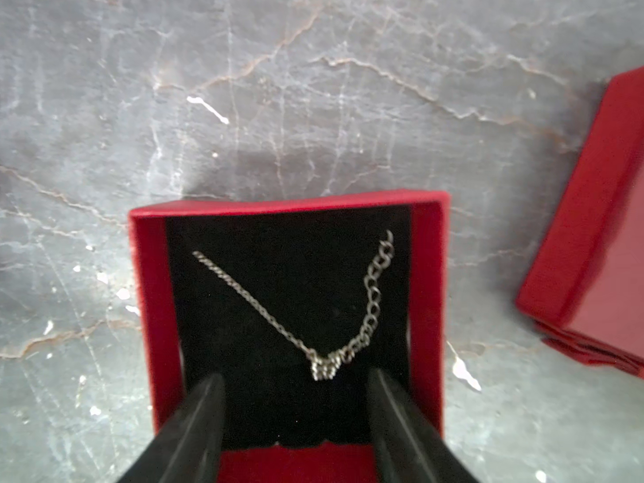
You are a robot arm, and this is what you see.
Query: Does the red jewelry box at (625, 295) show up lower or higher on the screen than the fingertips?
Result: The red jewelry box at (625, 295) is higher in the frame.
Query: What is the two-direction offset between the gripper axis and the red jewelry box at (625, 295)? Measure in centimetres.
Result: It's 10.2 centimetres to the right and 2.6 centimetres up in the gripper's frame.
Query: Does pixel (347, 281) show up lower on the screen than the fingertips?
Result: No.
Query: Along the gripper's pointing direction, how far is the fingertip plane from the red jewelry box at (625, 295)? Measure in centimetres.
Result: 1.1 centimetres or so.
